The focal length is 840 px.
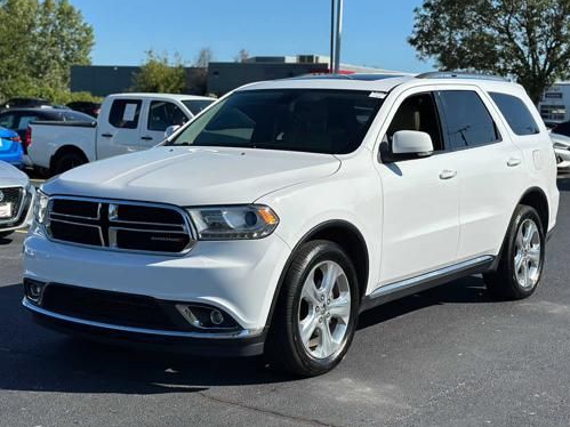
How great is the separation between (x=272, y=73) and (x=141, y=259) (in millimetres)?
51381

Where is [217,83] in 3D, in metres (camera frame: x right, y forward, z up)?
(-4.55, 56.62, 8.75)

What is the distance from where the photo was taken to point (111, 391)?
15.5ft

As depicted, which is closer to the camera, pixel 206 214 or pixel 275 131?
pixel 206 214

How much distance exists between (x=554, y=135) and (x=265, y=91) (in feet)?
60.1

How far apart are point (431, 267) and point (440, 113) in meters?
1.16

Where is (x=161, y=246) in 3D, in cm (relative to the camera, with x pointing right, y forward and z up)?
(-67, 455, -18)

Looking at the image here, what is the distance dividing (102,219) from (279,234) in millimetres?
995

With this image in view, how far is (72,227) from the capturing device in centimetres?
483

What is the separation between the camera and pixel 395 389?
15.8 feet

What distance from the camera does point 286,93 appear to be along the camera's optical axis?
6.15m

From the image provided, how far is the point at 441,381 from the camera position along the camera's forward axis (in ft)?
16.3

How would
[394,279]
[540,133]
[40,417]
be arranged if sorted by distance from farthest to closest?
[540,133] → [394,279] → [40,417]

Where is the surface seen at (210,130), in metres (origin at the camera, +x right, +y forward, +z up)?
(-0.55, 6.19, 0.61)

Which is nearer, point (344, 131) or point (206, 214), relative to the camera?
point (206, 214)

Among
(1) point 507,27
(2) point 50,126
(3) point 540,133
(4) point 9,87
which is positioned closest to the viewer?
(3) point 540,133

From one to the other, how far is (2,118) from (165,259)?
16.8 meters

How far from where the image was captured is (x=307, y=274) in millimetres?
4740

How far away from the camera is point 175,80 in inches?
2469

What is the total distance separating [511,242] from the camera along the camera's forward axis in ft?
22.4

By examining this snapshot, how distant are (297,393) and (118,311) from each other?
110cm

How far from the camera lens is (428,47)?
108 feet
